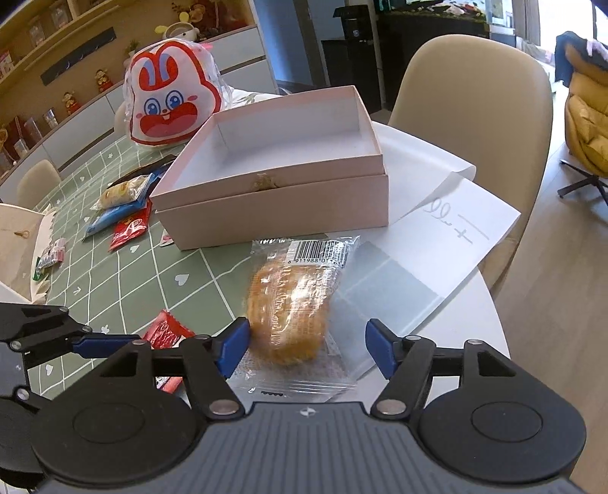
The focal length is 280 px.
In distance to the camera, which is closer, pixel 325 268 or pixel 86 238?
pixel 325 268

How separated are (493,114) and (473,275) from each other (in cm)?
45.2

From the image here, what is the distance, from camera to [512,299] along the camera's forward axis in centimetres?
92.7

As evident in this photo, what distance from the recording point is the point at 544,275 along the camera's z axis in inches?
37.00

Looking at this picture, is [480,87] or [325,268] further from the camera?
[480,87]

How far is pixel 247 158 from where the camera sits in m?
0.360

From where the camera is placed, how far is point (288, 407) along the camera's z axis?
2.24 inches

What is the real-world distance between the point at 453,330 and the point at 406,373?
4.60 inches

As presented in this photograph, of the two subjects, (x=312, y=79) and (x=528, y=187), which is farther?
(x=312, y=79)

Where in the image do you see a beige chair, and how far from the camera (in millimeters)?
(471, 95), 448 millimeters

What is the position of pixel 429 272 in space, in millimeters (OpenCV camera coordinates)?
(90, 11, 195)

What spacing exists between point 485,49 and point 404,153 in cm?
41.5

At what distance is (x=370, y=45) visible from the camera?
5.847 feet

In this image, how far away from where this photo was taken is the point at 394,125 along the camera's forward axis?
659mm

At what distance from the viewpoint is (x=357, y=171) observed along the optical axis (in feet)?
0.639

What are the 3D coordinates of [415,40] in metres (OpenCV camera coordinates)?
(0.784, -1.556, 1.486)

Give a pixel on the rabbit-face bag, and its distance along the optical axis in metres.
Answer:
(169,102), 0.417 metres

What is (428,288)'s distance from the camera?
0.187 metres

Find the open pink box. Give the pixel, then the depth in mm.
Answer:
(274,205), 216 mm

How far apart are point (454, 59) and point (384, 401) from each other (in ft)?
2.233

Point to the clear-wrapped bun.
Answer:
(290, 313)
